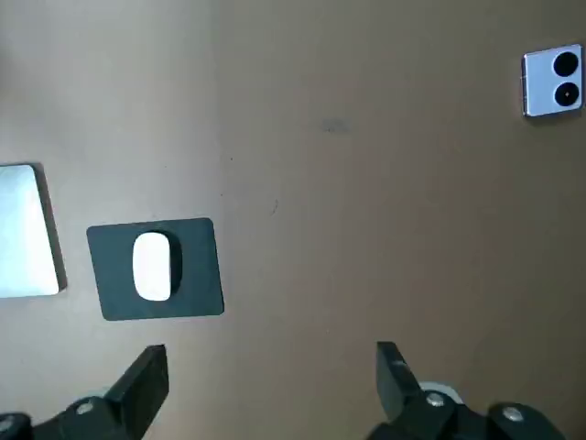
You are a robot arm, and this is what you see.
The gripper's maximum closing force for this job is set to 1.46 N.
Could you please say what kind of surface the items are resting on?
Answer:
A plain, flat brownish-grey surface
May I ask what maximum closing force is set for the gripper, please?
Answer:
1.46 N
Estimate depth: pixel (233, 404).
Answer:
around 61.8 cm
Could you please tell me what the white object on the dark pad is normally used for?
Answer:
Moving a computer's cursor and clicking
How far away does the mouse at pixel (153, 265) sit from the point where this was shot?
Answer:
around 55.4 cm
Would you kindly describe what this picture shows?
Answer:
A white computer mouse rests on a dark pad between a partly visible silver item at the left and a small silver device with two round black lenses at the upper right, with black gripper parts at the bottom edge.
